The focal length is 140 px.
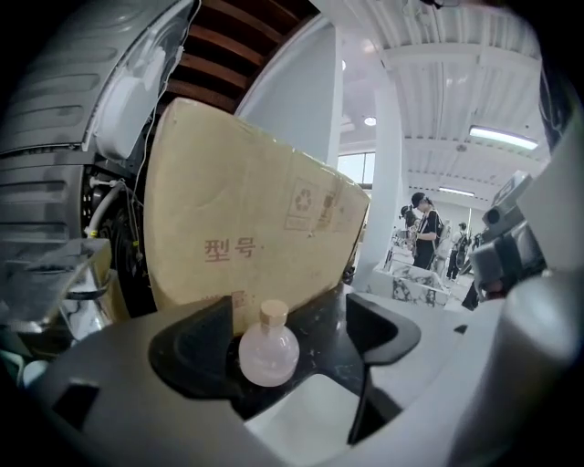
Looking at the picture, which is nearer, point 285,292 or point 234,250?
point 234,250

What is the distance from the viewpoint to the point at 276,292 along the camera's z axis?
0.713 ft

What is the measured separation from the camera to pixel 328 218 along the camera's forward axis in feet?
0.827

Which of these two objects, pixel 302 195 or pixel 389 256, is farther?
pixel 389 256

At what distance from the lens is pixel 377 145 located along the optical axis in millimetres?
1131

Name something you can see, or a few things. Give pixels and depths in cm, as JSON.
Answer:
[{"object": "bottle", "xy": [268, 351], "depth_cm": 12.6}, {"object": "cardboard box", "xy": [246, 228], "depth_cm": 14.6}]

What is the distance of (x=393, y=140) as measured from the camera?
1031 millimetres

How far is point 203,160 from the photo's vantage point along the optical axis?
0.325 ft

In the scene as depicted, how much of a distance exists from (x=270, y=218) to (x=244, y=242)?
0.042 m

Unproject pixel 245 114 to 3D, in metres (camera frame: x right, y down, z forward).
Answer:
(-0.533, -1.356, 1.267)

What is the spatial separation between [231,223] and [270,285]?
11.6 cm

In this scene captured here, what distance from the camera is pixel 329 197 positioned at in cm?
23.1

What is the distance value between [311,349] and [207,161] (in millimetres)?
288

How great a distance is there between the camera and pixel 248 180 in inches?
5.14

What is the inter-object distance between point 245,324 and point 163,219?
0.624ft

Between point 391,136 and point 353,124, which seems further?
point 353,124

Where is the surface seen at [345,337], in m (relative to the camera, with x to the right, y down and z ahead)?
(0.101, 0.202, 0.214)

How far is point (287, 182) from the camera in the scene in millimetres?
162
